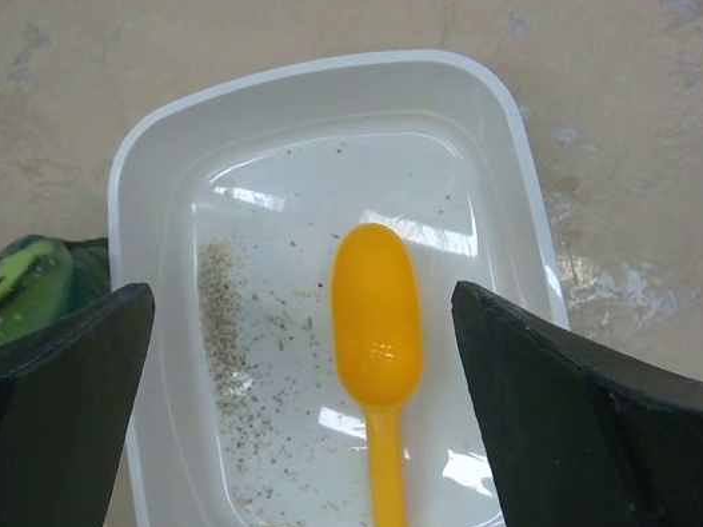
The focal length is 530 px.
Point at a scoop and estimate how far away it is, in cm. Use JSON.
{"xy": [372, 283], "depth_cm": 33.9}
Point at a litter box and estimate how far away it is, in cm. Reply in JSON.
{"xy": [243, 179], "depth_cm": 42.1}
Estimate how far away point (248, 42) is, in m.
0.436
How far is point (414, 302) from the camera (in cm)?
34.0
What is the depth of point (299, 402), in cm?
39.7
